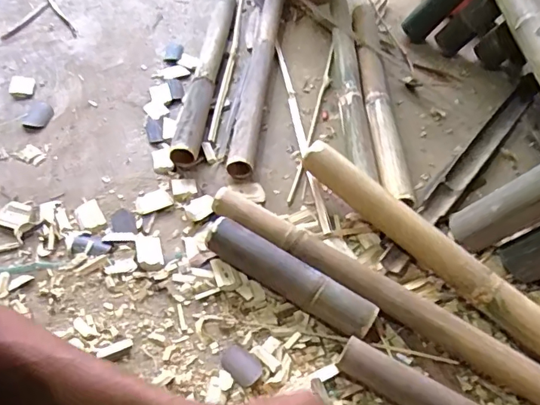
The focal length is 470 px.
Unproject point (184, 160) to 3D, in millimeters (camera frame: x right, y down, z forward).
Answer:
(-154, -74, 837)

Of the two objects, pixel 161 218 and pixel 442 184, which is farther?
pixel 442 184

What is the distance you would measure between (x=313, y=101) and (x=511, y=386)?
0.63m

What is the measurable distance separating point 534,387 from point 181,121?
0.67 metres

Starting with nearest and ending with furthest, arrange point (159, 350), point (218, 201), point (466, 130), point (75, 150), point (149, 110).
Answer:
point (159, 350) → point (218, 201) → point (75, 150) → point (149, 110) → point (466, 130)

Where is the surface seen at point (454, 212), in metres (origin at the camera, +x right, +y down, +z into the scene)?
(0.309, 0.017, 0.851)

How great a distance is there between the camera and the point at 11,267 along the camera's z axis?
67.7cm

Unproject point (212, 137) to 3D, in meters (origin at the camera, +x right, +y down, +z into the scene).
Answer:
(-0.113, -0.126, 0.912)

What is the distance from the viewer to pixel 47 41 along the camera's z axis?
1.02 meters

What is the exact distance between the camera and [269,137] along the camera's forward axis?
3.094 ft

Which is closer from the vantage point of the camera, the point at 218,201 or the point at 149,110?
the point at 218,201

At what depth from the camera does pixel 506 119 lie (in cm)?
104.1

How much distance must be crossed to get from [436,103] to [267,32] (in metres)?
0.40

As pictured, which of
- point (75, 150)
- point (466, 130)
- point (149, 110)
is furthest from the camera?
point (466, 130)

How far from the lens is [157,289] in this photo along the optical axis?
0.70m

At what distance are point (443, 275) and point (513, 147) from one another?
39.3cm

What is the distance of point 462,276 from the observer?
0.74 metres

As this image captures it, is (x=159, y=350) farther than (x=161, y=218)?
No

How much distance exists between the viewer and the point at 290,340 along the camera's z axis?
68.0 cm

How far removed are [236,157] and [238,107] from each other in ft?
0.59

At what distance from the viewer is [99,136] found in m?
0.88

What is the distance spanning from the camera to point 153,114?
928 millimetres

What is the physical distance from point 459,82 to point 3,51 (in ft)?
3.37
